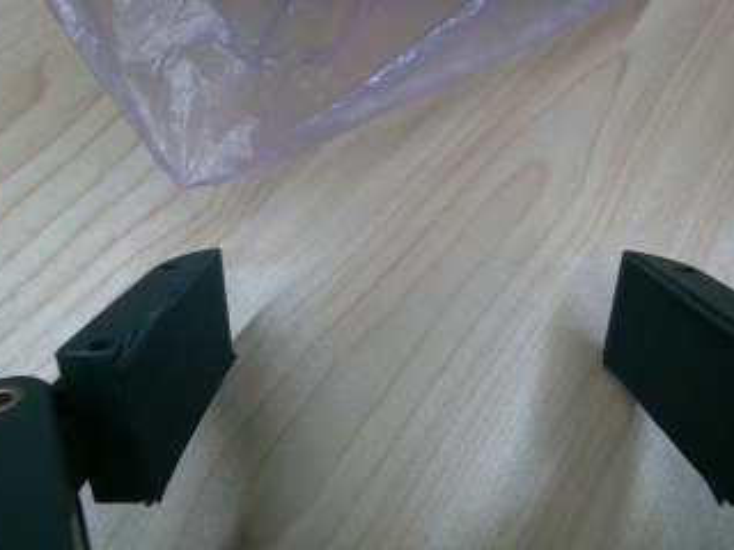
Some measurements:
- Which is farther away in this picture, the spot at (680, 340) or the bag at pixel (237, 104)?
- the bag at pixel (237, 104)
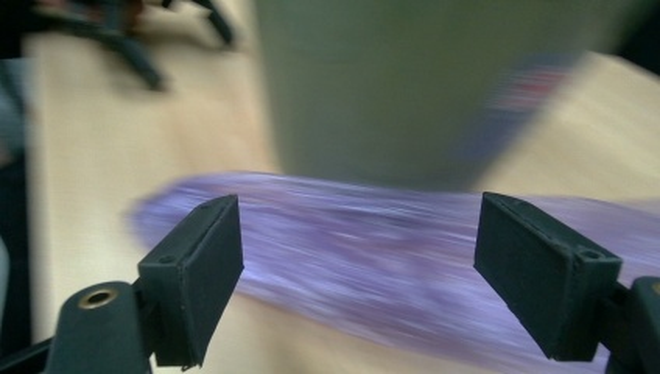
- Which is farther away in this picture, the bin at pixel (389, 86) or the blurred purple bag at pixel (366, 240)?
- the blurred purple bag
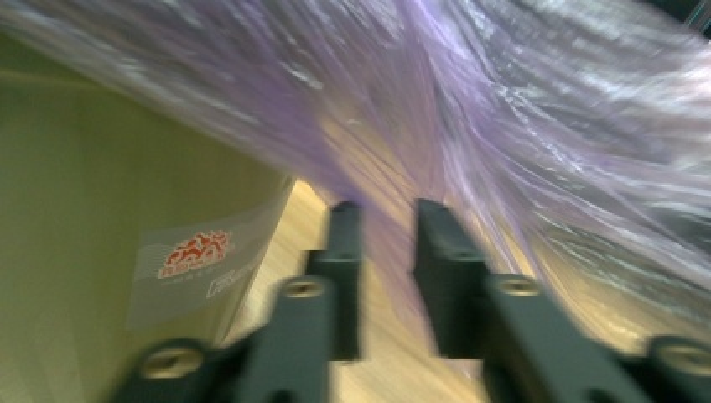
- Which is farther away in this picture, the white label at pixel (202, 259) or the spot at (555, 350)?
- the white label at pixel (202, 259)
